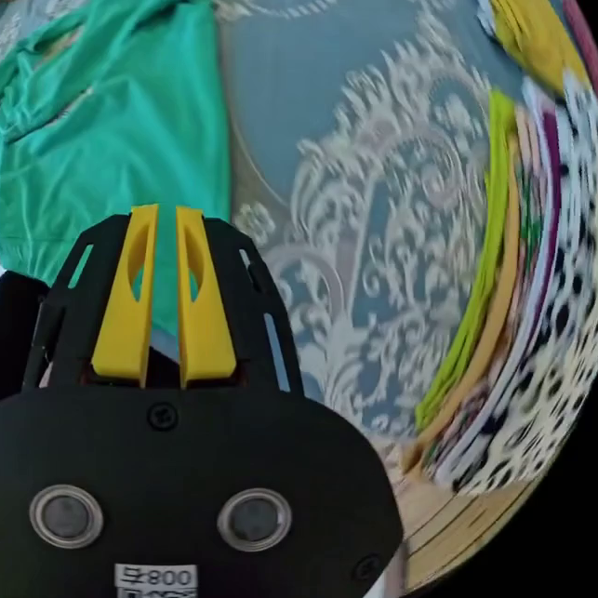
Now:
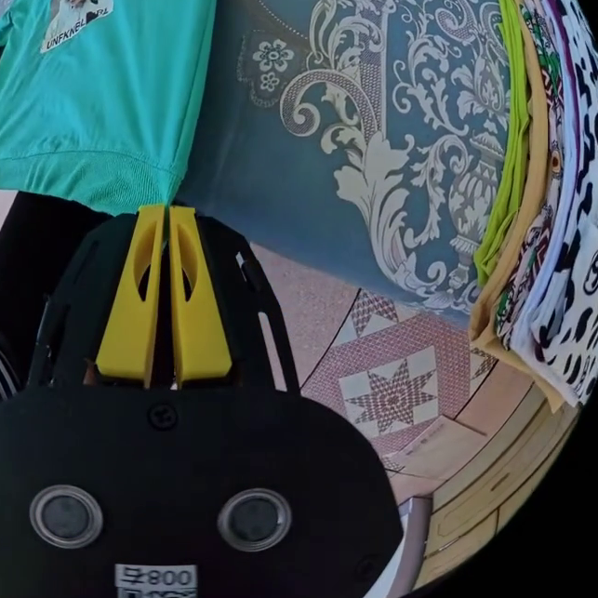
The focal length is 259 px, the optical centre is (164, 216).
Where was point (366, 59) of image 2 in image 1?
[344, 237]
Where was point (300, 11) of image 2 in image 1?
[285, 171]
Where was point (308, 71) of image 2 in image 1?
[286, 245]
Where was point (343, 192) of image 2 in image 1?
[303, 365]
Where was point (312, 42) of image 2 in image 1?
[294, 212]
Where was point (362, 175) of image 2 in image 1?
[323, 352]
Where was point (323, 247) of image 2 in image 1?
hidden
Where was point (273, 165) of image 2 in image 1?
hidden
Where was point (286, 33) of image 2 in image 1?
[269, 198]
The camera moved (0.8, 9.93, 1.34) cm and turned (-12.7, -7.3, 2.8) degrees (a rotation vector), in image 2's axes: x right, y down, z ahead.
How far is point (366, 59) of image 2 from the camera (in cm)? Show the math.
Same point in image 1: (344, 237)
Lens distortion: too large to triangulate
Depth by eye ~ 15.2 cm
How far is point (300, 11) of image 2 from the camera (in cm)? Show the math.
Same point in image 1: (285, 171)
Lens distortion: too large to triangulate
Depth by eye ~ 17.9 cm
